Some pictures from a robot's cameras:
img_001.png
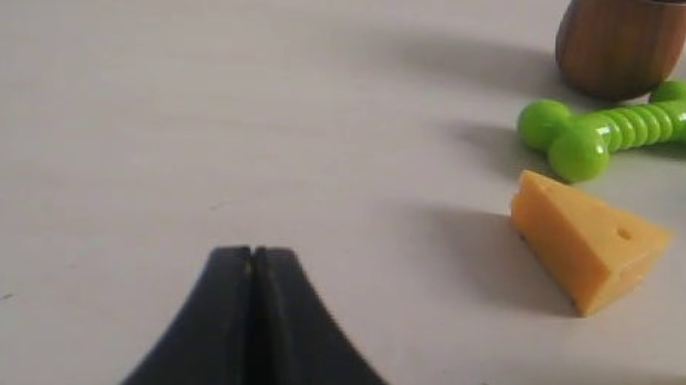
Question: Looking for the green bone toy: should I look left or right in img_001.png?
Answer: right

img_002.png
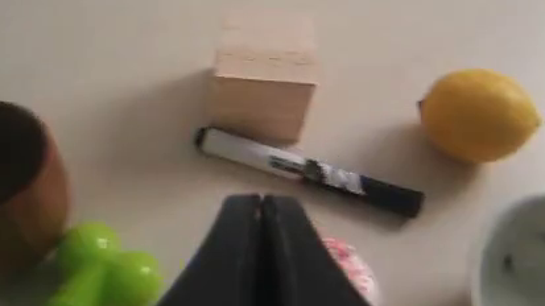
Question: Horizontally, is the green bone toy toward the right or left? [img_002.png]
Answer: left

